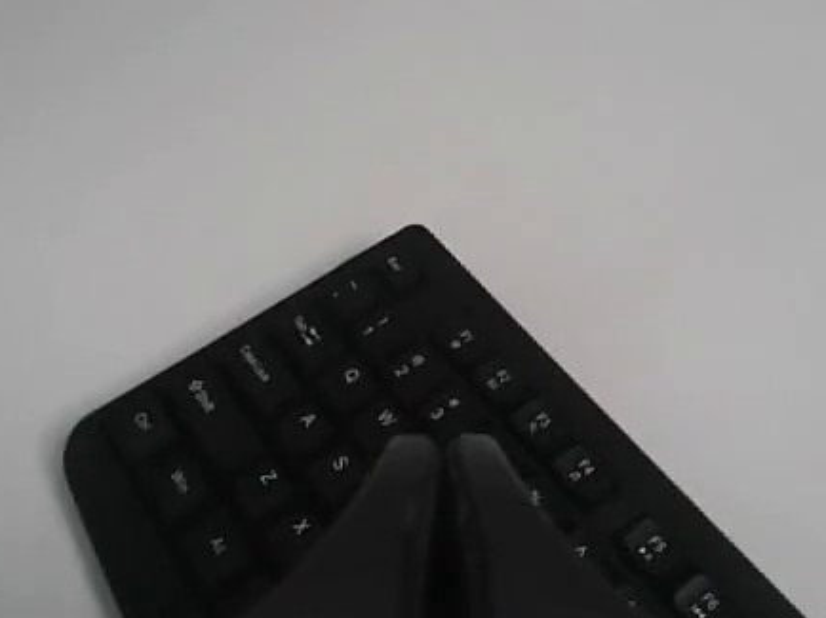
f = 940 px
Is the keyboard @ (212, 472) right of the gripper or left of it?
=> left
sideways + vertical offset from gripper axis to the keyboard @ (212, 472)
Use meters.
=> 0.064 left / 0.075 down
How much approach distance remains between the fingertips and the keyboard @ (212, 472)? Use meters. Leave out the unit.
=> 0.142
